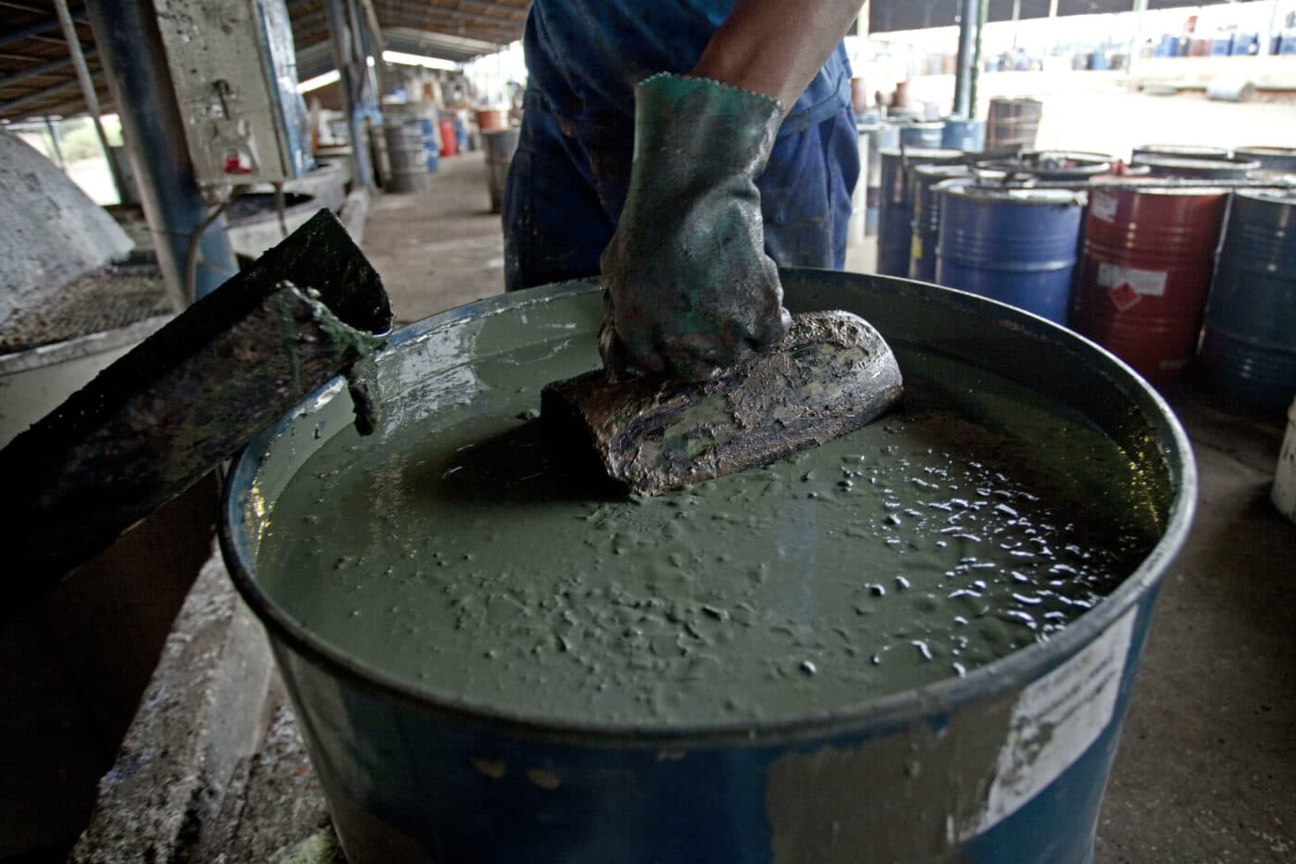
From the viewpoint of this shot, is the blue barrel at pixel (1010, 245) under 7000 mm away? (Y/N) Y
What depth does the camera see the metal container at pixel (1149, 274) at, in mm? 4363 mm
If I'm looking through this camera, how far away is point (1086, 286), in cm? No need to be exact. 464 cm
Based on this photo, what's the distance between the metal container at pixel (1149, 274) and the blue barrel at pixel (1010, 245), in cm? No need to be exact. 59 cm
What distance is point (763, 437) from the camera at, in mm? 1627 mm
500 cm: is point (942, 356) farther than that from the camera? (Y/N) N
